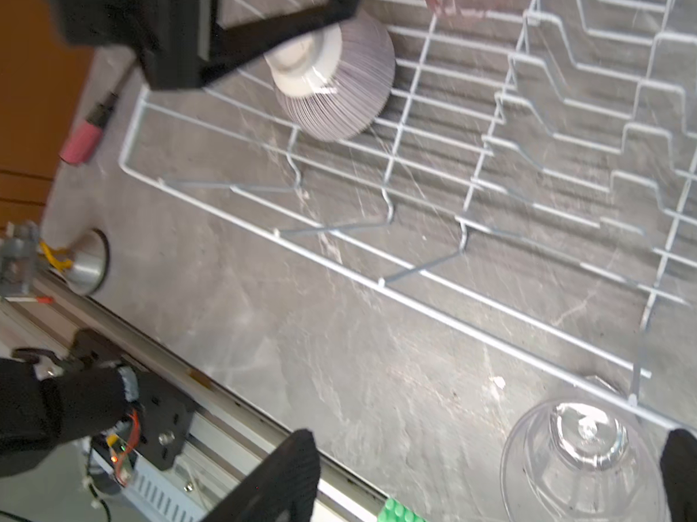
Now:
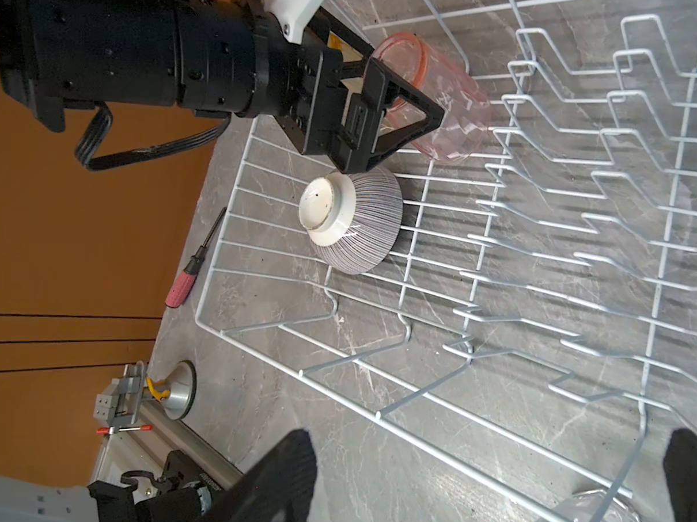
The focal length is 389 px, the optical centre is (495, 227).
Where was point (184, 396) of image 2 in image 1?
[94, 269]
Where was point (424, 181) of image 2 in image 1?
[424, 40]
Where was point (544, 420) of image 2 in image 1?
[541, 310]
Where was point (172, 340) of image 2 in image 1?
[72, 205]
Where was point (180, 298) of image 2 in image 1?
[82, 154]
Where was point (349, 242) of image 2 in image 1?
[327, 100]
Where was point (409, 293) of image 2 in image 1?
[395, 169]
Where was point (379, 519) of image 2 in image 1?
[347, 402]
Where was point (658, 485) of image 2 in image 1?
[652, 373]
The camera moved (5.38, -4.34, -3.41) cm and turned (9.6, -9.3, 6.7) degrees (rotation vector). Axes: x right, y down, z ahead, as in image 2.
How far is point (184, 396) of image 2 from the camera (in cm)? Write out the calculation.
Match in image 1: (94, 269)
Lens distortion: small, but non-square pixels can throw off triangulation
Depth: about 53.6 cm
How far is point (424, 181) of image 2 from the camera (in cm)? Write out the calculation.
Match in image 1: (424, 40)
Lens distortion: small, but non-square pixels can throw off triangulation
Depth: about 42.3 cm
